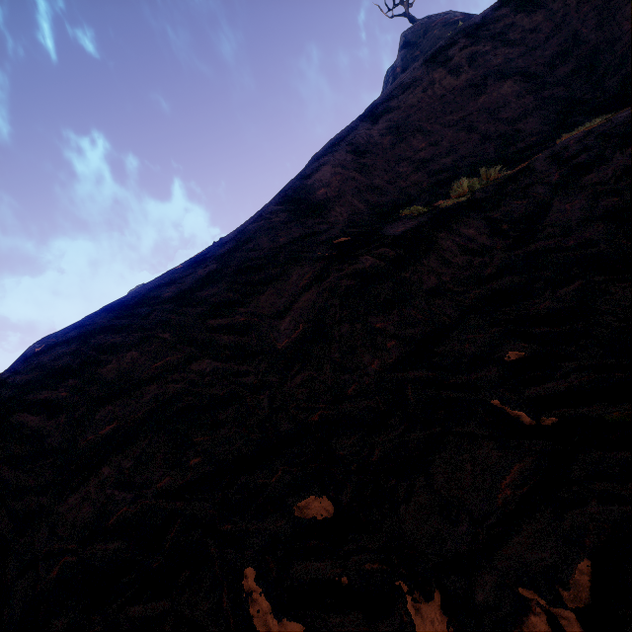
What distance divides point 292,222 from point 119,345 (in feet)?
17.0

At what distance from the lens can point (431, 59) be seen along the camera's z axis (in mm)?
11688

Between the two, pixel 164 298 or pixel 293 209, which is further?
pixel 293 209

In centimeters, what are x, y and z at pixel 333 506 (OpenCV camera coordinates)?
(17, 185, 308)

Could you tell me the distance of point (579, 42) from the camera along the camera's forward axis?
30.9 feet

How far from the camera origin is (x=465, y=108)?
33.1ft

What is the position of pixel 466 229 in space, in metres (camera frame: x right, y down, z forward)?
(2.79, -1.60, 5.86)

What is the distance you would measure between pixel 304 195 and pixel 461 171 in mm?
4540

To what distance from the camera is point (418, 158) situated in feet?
32.4

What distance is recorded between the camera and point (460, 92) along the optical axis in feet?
34.0

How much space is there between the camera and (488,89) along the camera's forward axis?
32.8 ft

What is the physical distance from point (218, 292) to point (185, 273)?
1958mm

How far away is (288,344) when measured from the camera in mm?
5133

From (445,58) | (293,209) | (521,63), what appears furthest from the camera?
(445,58)

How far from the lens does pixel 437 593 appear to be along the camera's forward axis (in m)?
2.30

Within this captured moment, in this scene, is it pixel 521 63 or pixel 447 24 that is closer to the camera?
pixel 521 63

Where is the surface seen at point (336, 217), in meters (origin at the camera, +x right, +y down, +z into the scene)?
(0.56, -2.71, 8.71)

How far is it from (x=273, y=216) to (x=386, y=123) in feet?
18.2

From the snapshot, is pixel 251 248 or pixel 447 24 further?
pixel 447 24

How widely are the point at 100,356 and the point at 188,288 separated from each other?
7.30 ft

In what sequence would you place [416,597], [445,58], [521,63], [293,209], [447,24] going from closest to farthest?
[416,597] < [293,209] < [521,63] < [445,58] < [447,24]

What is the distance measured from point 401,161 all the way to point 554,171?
4870mm

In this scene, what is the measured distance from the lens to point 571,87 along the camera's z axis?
9.24 meters
